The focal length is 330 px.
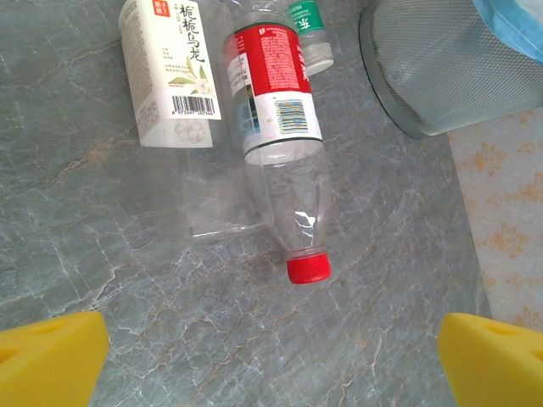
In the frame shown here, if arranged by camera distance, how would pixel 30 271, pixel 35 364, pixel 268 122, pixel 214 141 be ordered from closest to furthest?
pixel 35 364, pixel 30 271, pixel 268 122, pixel 214 141

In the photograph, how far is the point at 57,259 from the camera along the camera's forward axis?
0.590 feet

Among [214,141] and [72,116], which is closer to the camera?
[72,116]

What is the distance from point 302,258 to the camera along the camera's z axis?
0.242m

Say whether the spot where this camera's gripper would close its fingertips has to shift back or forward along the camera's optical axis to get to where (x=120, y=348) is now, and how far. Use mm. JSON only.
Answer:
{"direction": "forward", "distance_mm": 97}

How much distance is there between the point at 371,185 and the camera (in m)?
0.387

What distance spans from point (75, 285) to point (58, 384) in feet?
0.400

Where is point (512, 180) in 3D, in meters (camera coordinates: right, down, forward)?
(0.409, -0.040, 0.552)

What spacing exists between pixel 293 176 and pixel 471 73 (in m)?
0.272

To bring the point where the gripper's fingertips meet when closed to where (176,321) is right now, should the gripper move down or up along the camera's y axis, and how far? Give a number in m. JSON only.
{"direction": "down", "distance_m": 0.041}

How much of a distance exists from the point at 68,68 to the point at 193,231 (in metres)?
0.128

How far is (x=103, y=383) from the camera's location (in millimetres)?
182

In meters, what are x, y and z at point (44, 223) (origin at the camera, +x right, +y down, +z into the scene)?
(-0.121, 0.010, 0.179)

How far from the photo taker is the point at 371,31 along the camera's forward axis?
42.6 centimetres

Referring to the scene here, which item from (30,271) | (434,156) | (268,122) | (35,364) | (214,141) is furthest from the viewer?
(434,156)

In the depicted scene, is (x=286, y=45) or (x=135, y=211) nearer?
(x=135, y=211)

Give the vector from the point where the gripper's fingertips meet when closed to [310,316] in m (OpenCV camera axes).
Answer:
(0.036, 0.063, 0.195)

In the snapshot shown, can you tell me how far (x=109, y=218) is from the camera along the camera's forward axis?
20.1 cm

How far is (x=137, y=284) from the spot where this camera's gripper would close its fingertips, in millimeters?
137

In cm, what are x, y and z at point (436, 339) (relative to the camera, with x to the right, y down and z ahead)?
(21.1, 16.9, 41.3)

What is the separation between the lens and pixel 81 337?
8.4cm

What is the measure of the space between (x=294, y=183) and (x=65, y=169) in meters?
0.145

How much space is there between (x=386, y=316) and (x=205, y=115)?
0.288 metres

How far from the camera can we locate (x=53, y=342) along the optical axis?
74mm

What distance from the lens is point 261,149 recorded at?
237 millimetres

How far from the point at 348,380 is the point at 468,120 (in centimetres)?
35.1

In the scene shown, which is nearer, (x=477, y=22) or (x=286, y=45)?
(x=286, y=45)
